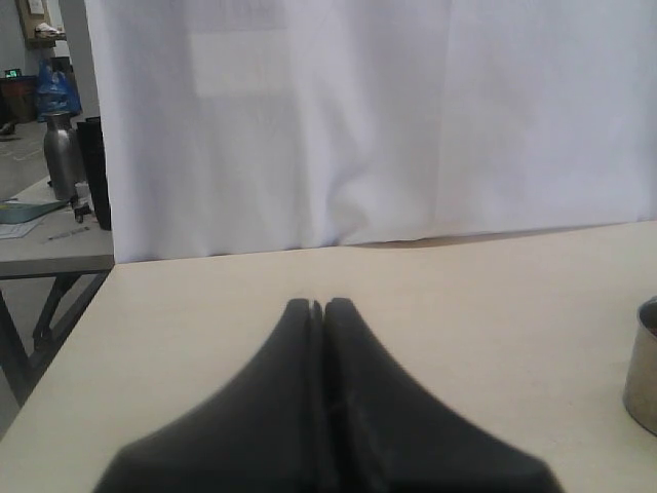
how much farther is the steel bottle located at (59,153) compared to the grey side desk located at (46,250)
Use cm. Approx. 12.8 cm.
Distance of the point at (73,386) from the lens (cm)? Approx. 40.3 cm.
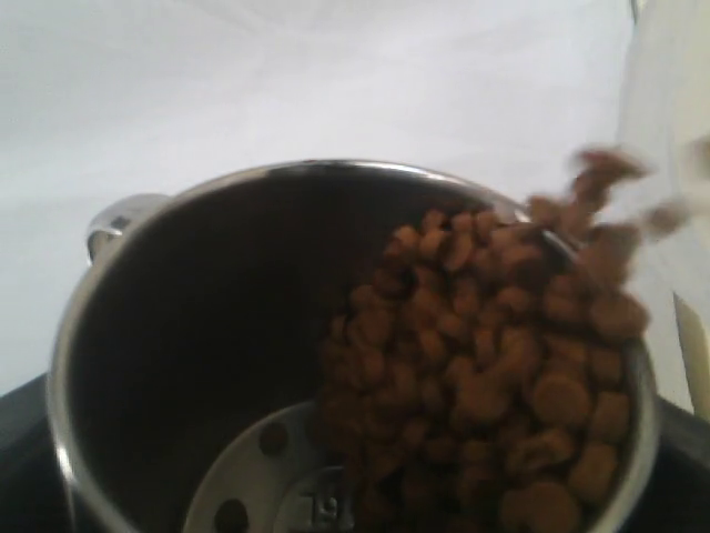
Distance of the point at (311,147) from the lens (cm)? Approx. 28.7 cm.
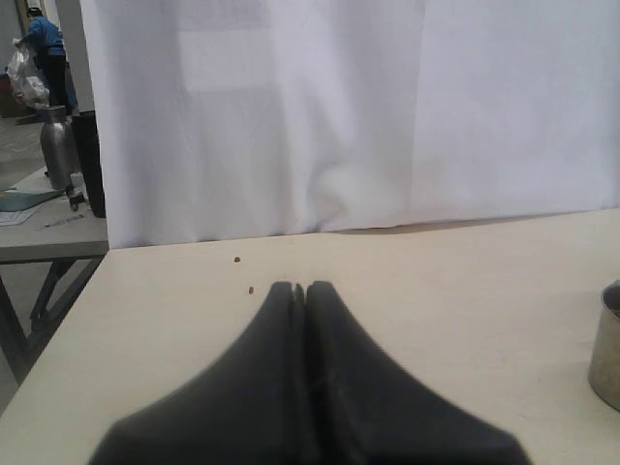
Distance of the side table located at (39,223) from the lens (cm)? Approx. 71.3 cm.
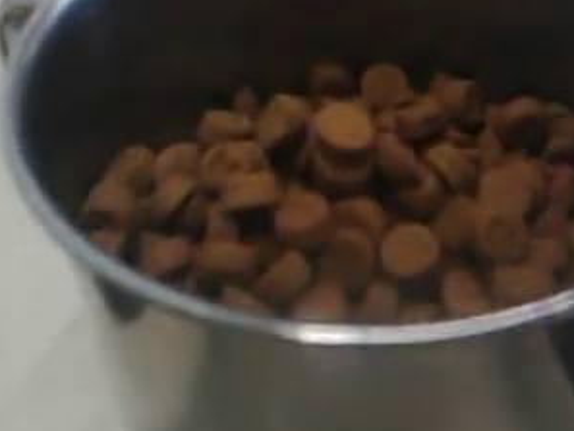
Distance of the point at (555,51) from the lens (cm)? Approx. 14.4 cm.
